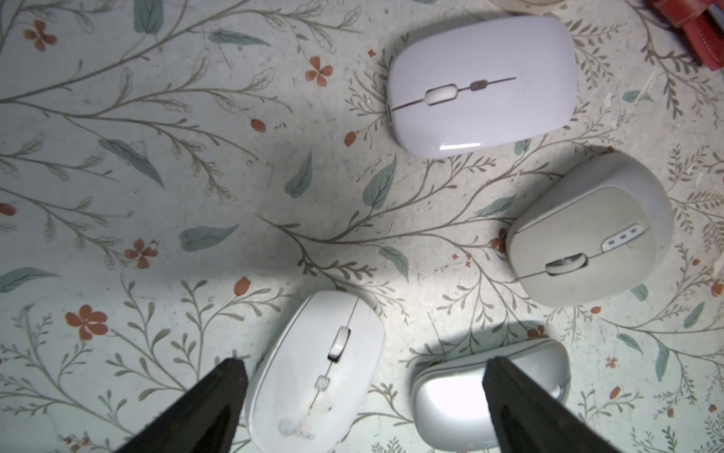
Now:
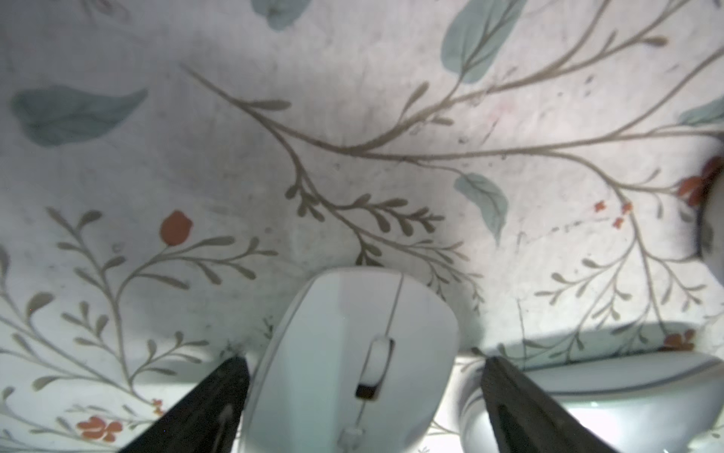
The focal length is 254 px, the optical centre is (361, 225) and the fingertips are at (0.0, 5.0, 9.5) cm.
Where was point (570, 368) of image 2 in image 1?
[472, 355]
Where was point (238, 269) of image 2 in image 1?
[271, 306]
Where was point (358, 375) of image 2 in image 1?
[329, 347]
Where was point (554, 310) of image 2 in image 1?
[452, 318]
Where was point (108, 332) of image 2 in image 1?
[194, 353]
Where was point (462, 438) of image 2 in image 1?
[413, 416]
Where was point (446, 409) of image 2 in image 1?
[402, 400]
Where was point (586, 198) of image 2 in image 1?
[447, 253]
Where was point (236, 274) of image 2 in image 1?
[270, 309]
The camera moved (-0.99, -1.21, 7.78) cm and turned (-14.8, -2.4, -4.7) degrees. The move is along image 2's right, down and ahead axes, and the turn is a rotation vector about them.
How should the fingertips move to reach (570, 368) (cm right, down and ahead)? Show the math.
In image 1: (472, 355)
Lens distortion: small
With the camera's turn undone = (472, 355) rotated by (14.8, 2.4, 4.7) degrees = (466, 290)
Shift in x = 466 - 570 = -104 px
Pixels from centre = 466 - 361 = 105 px
Depth = (focal length · move right - pixels from centre · move ahead) / shift = (254 · (-0.99) - 105 · 7.78) / (-104) = (-251.46 - 816.9) / (-104) = -1068.36 / (-104) = 10.3 cm
Right of the camera ≈ 8.5 cm
Down from the camera ≈ 5.4 cm
From the fingertips = (right, down, depth) - fingertips = (8.5, 5.4, 10.3) - (0.0, 5.0, 9.5) = (8.5, 0.4, 0.8) cm
Between the fingers? no
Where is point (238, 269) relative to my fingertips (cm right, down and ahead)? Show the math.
In image 1: (271, 306)
Lens distortion: small
With the camera's turn undone = (271, 306) rotated by (14.8, 2.4, 4.7) degrees = (283, 231)
Shift in x = 283 - 238 = 45 px
Pixels from centre = 283 - 361 = -78 px
Depth = (focal length · move right - pixels from centre · move ahead) / shift = (254 · (-0.99) - (-78) · 7.78) / 45 = (-251.46 - (-606.84)) / 45 = 355.38 / 45 = 7.9 cm
Right of the camera = (x - centre x) · depth / focal length = (238 - 361) · 7.9 / 254 = -3.8 cm
Down from the camera = (y - centre y) · depth / focal length = (269 - 225) · 7.9 / 254 = 1.4 cm
From the fingertips = (right, down, depth) - fingertips = (-3.8, 1.4, 7.9) - (0.0, 5.0, 9.5) = (-3.8, -3.6, -1.6) cm
Between the fingers? no
